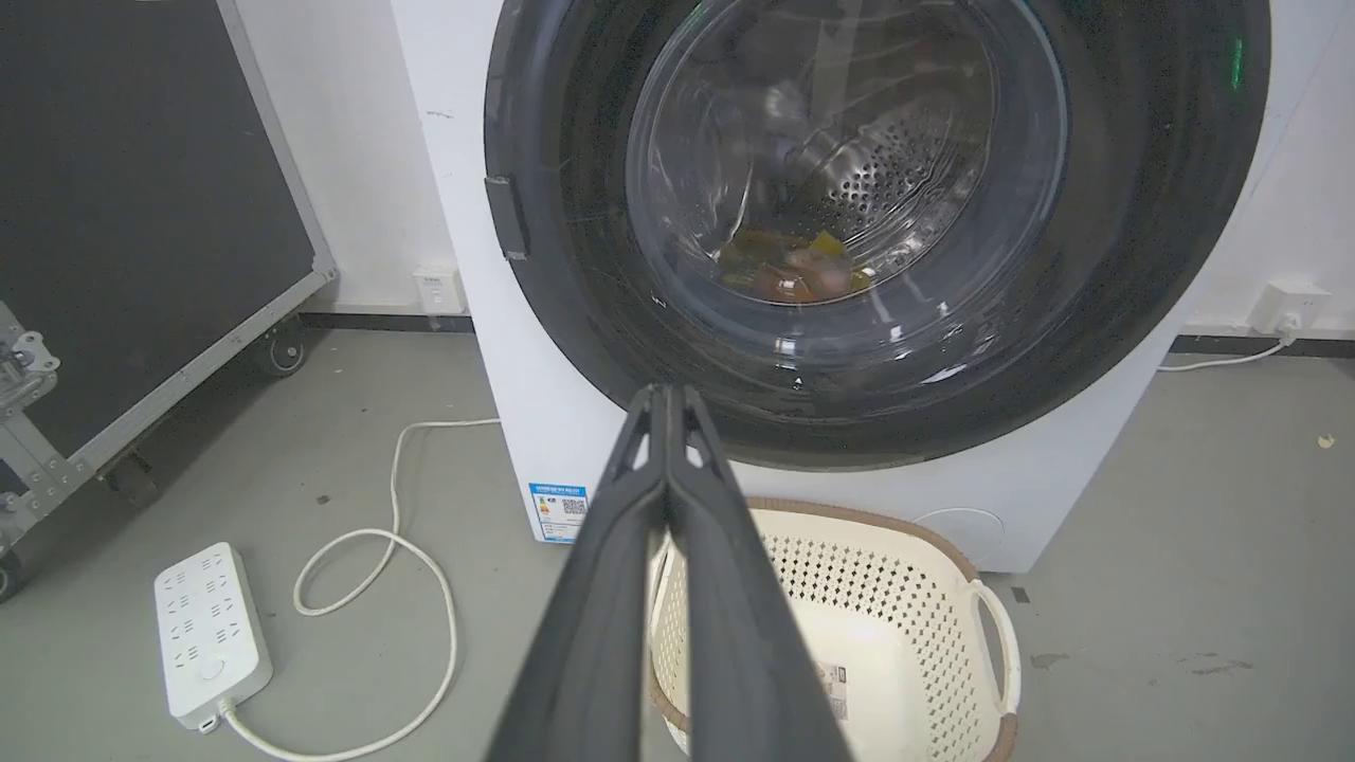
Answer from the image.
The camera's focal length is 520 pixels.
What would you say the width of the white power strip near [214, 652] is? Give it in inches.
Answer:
4.4in
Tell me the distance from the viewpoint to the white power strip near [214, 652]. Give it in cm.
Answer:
57.1cm
